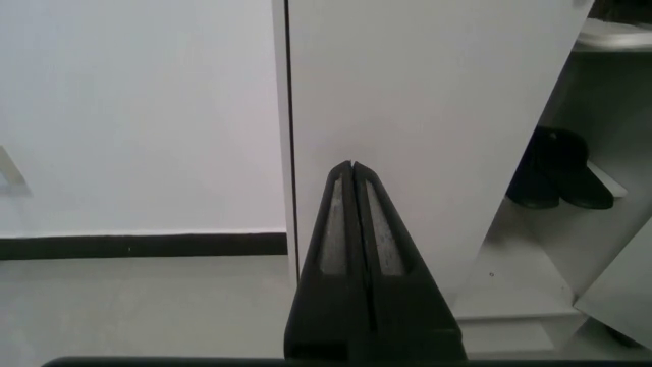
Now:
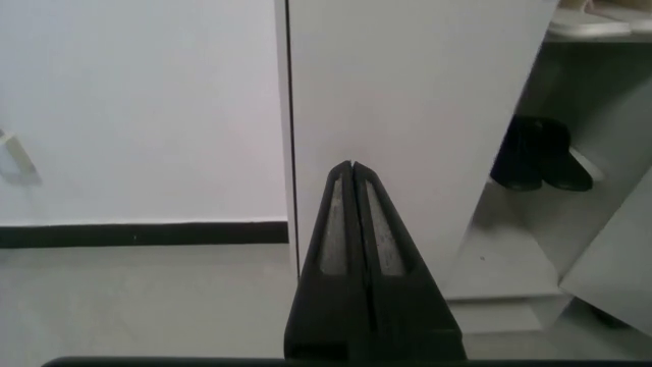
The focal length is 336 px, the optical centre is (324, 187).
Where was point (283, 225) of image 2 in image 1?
[282, 237]
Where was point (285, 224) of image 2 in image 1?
[284, 235]
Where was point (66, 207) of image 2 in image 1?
[58, 218]
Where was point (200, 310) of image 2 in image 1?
[196, 327]
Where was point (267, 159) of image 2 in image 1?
[266, 170]
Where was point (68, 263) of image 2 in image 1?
[60, 276]
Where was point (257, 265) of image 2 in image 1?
[256, 279]
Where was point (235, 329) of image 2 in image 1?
[233, 348]
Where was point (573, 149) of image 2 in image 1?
[591, 163]
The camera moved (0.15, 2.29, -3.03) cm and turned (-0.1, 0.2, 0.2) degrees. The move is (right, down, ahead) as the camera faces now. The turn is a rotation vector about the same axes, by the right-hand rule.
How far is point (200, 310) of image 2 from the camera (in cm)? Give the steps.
Same point in image 1: (196, 327)
Lens distortion: small
With the camera's turn undone = (196, 327) rotated by (0.1, -0.2, -0.2) degrees = (195, 327)
Disparity in y = 327 − 310 = 17 px
Pixels from centre = 327 − 187 = 140 px
Depth = (focal length × move down − pixels from centre × move ahead) / disparity = (336 × 2.29 − 140 × (-3.03)) / 17 = (769.44 − (-424.2)) / 17 = 1193.64 / 17 = 70.2 cm
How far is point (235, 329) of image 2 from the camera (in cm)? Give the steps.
Same point in image 1: (233, 348)
Lens distortion: small
With the camera's turn undone = (233, 348) rotated by (0.1, -0.2, -0.2) degrees = (232, 348)
Disparity in y = 348 − 329 = 19 px
Pixels from centre = 348 − 187 = 161 px
Depth = (focal length × move down − pixels from centre × move ahead) / disparity = (336 × 2.29 − 161 × (-3.03)) / 19 = (769.44 − (-487.83)) / 19 = 1257.27 / 19 = 66.2 cm
